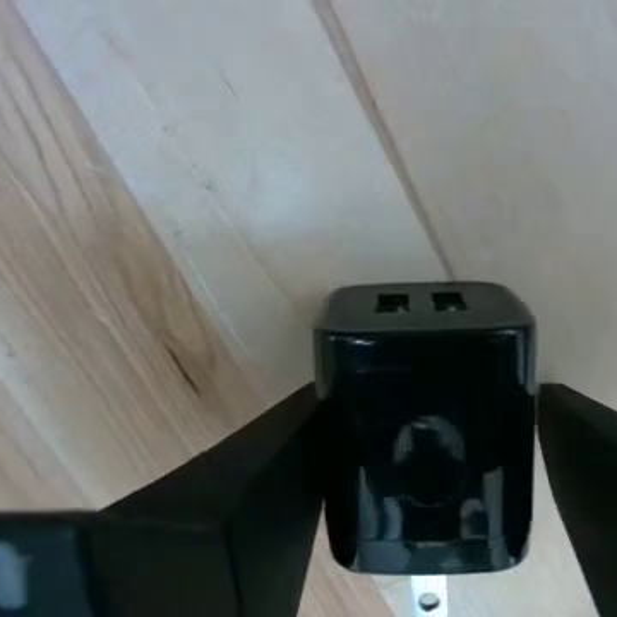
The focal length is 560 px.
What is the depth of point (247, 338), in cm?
9.9
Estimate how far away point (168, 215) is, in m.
0.093
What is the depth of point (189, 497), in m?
0.063
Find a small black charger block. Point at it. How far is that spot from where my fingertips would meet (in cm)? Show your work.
Where the fingertips would meet: at (439, 411), depth ≈ 11.0 cm
Small black charger block: at (424, 343), depth ≈ 8.0 cm
Forward = object depth - fingertip depth = 8.0 - 11.0 = -3.0 cm
Right of the fingertips ≈ -0.5 cm
Down from the fingertips ≈ -1.5 cm
Total distance = √(forward² + right² + down²) = √((-3.0)² + (-0.5)² + (-1.5)²) = 3.4 cm
